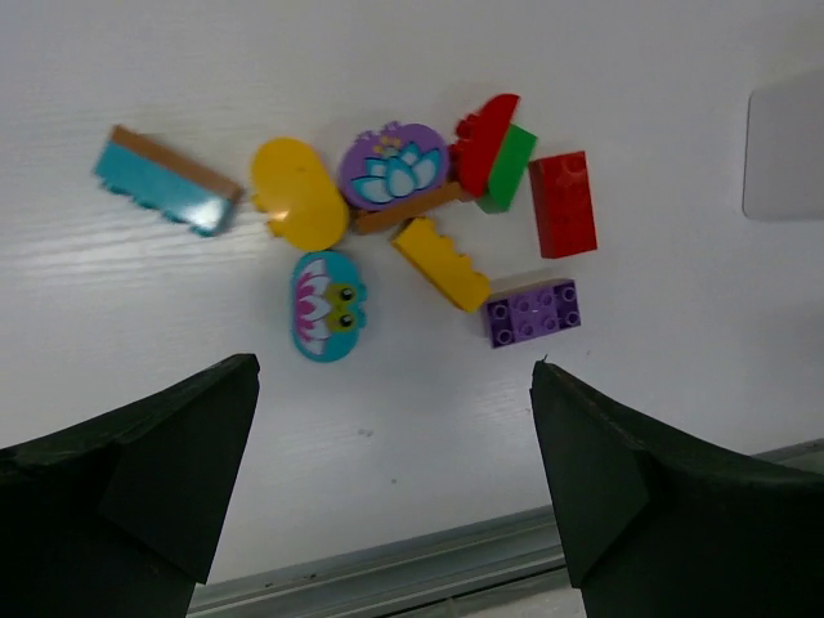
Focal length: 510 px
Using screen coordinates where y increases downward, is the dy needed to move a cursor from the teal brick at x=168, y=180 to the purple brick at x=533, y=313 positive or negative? positive
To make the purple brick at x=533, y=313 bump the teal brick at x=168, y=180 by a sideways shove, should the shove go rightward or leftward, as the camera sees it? leftward
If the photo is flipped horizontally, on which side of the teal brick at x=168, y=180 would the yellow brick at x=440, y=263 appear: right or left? left
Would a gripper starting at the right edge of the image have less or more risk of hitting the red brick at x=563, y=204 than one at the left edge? more
